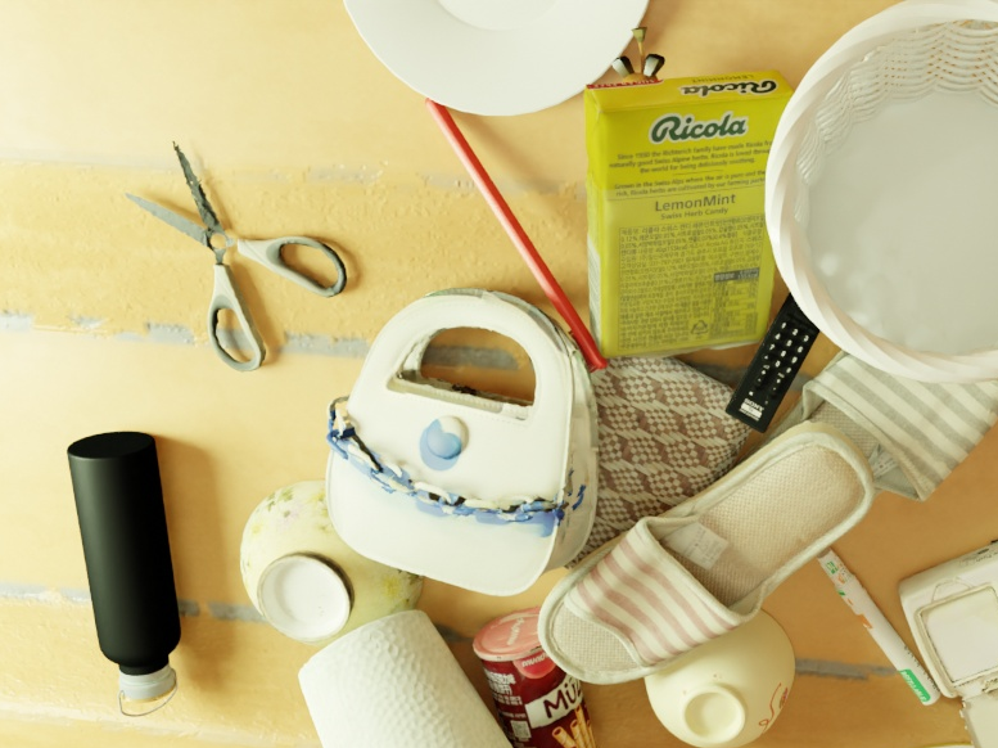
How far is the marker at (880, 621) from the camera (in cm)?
87.5
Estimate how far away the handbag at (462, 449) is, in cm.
80.1
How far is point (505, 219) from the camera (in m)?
0.78
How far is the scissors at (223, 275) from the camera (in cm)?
83.4
